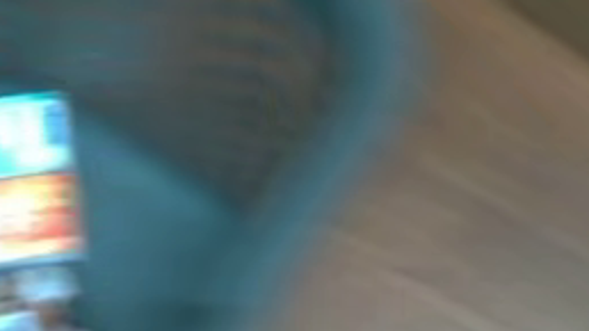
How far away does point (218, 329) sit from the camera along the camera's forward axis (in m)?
0.222

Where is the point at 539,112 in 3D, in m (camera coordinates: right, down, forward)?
(0.203, -0.044, 0.601)

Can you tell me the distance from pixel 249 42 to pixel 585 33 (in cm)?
39.9

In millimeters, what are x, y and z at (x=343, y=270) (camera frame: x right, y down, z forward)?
(36, 75, 527)

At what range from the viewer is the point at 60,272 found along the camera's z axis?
478 mm

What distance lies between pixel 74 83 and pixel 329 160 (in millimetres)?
280

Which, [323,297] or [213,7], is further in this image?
[323,297]

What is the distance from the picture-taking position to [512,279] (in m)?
0.535

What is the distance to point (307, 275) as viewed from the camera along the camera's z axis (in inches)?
20.59

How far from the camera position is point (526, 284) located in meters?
0.534

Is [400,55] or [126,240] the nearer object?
[400,55]

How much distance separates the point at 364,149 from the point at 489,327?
0.312m

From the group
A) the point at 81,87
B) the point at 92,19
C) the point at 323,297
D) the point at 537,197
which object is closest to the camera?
the point at 92,19

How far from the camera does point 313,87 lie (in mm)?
324

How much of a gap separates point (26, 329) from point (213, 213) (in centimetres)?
13.2

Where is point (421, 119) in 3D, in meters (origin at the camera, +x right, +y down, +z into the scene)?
(0.101, -0.036, 0.587)

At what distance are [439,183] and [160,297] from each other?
0.733 ft

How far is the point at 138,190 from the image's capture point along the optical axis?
0.510 m

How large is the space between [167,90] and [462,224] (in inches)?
9.67

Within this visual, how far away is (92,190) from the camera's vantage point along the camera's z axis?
0.508 meters

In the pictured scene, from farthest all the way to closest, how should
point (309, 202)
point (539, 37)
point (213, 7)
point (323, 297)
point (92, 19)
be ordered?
point (539, 37)
point (323, 297)
point (92, 19)
point (213, 7)
point (309, 202)

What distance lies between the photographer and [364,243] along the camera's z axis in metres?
0.538

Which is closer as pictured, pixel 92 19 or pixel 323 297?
pixel 92 19
